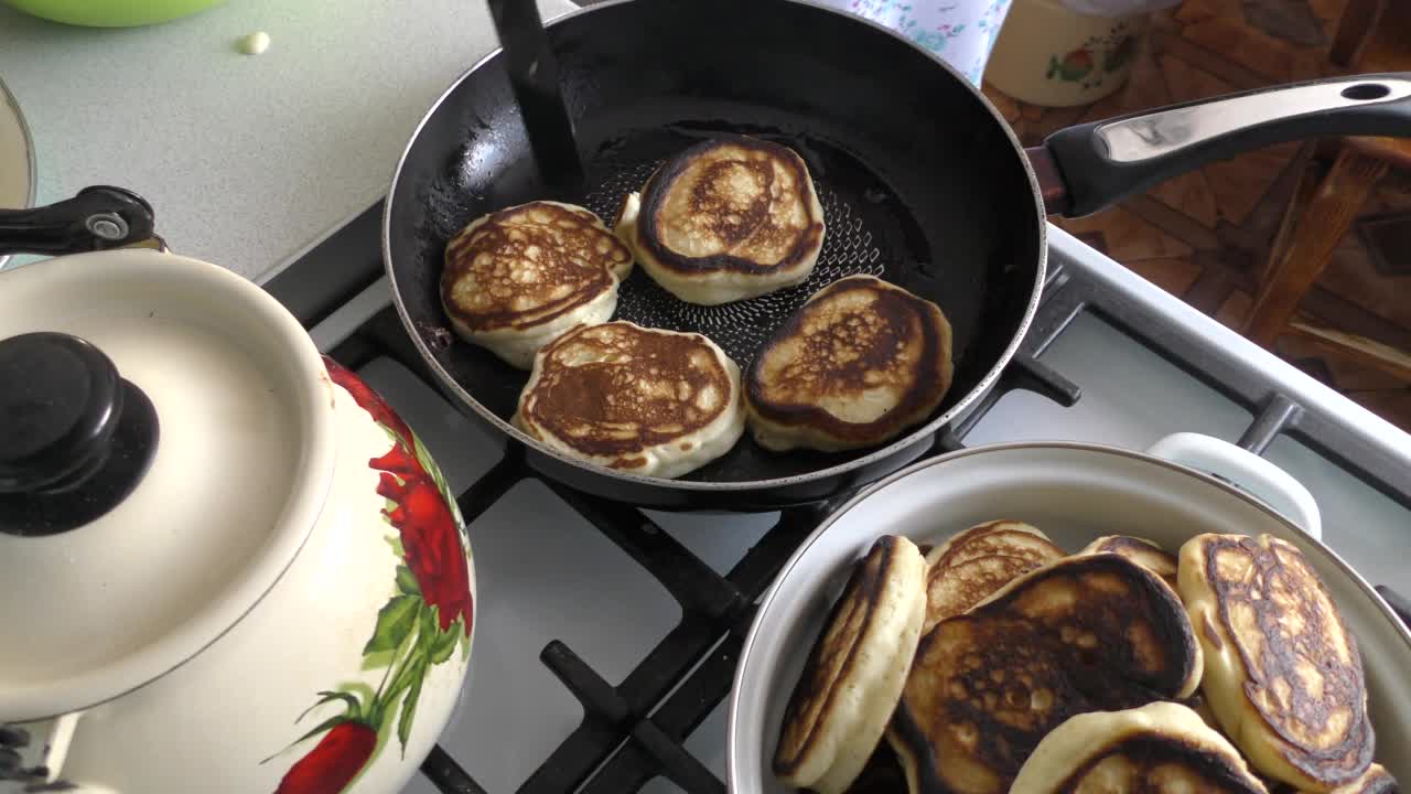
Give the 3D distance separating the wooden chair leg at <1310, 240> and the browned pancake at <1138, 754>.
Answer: Just about 66.8 cm.
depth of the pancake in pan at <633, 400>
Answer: The camera is 60.2 cm from the pancake in pan at <633, 400>.
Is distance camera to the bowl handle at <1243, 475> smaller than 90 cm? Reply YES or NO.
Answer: YES
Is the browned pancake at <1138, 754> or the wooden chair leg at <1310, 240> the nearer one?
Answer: The browned pancake is the nearer one.
